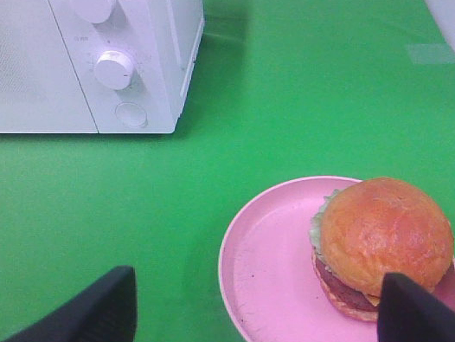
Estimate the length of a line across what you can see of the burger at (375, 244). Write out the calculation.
True size ~ 11.2 cm
Opposite edges: (317, 275), (441, 210)
Size in pixels = sqrt((441 - 317)**2 + (275 - 210)**2) = 140 px
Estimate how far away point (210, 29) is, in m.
0.71
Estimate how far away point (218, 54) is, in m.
0.66
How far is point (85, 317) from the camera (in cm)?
8.3
